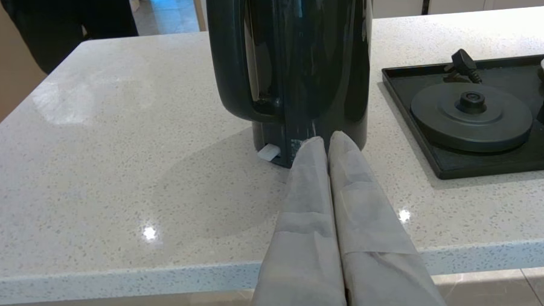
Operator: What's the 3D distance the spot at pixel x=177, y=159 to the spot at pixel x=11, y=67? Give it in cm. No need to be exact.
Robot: 215
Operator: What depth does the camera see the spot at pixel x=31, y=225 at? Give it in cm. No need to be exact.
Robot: 41
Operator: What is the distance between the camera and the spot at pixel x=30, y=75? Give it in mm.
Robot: 2271
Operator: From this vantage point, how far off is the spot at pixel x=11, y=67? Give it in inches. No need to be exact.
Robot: 85
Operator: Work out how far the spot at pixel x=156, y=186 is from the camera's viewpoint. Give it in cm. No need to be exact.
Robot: 44
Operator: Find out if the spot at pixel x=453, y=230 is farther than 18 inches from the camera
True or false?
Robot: False
